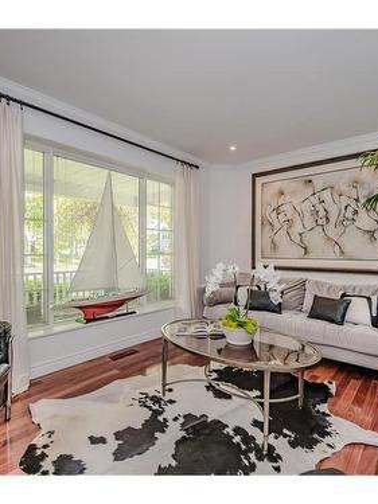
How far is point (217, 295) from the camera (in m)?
3.740
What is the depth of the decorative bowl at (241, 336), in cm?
208.8
